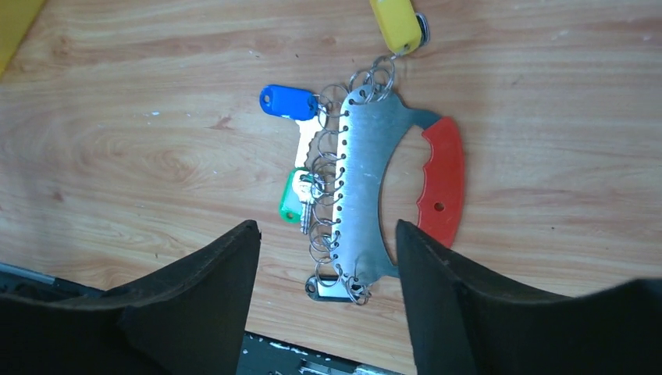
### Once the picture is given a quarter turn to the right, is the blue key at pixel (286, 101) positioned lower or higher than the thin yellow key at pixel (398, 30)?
Higher

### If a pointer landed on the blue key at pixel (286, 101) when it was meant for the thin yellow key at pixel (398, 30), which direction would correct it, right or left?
Right

